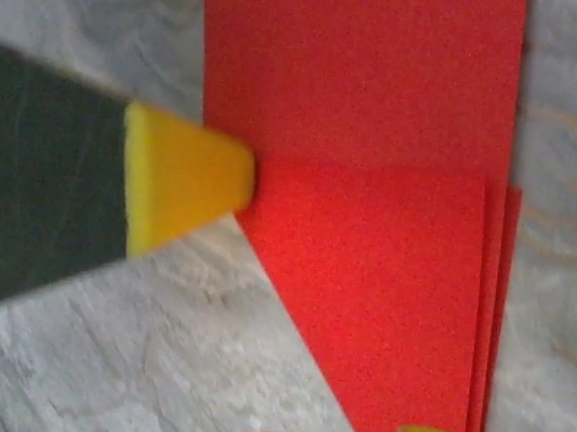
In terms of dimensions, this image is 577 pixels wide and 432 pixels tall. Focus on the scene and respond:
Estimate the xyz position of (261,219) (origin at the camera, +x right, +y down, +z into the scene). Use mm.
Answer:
(-7, 1, 159)

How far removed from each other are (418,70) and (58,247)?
0.088m

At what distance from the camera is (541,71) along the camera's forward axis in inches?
4.13

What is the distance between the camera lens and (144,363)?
0.694 ft

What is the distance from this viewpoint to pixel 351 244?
0.137 metres

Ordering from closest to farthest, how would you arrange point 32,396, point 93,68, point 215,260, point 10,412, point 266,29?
point 266,29 → point 215,260 → point 93,68 → point 32,396 → point 10,412

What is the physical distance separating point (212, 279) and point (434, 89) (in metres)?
0.093

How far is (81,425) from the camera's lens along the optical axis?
253 millimetres

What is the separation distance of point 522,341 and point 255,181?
83 millimetres

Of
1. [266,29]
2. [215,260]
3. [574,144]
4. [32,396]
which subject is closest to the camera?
[574,144]

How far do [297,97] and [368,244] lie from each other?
0.043 meters

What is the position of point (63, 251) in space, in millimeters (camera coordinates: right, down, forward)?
(-50, 8, 129)

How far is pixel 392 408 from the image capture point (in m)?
0.132

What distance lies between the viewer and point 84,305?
24.0cm

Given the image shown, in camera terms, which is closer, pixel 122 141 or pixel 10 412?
pixel 122 141

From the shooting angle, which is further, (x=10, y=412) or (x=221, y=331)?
(x=10, y=412)

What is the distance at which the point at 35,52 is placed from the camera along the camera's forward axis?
0.250 meters

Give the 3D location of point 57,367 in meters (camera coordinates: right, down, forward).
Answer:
(-0.106, 0.070, 0.265)

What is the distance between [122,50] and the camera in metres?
0.203

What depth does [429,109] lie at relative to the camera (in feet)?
0.397

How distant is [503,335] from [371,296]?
0.106 feet

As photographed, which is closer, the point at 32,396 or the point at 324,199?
the point at 324,199

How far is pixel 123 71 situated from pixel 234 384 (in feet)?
0.373
